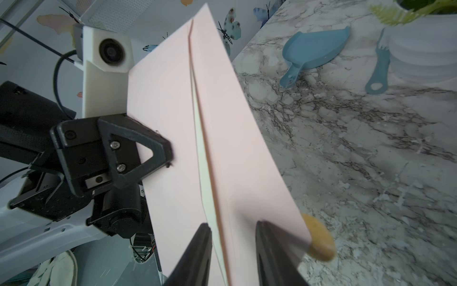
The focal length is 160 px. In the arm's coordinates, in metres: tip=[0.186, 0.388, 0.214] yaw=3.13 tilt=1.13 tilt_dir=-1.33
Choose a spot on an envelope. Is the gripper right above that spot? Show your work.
Envelope: pixel (221, 185)
Spot straight below the gripper: (294, 250)
Error right in the image ≈ -0.001 m
Error up in the image ≈ 0.025 m
Image right, in the arm's axes = (cos(yaw), sin(yaw)) = (cos(3.13), sin(3.13)) = (-1.000, 0.012)
Image up, in the arm's axes = (-sin(yaw), cos(yaw)) = (-0.012, -1.000)
Move = error right * image right + error up * image up = -0.001 * (-1.000, 0.012) + 0.025 * (-0.012, -1.000) = (0.001, -0.025) m
Goal = tip + move = (0.186, 0.388) + (0.001, -0.025) = (0.187, 0.363) m
Length of the move = sqrt(0.001^2 + (-0.025)^2) = 0.025 m
Lined up (within 0.02 m)? 0.025 >= 0.02, so no
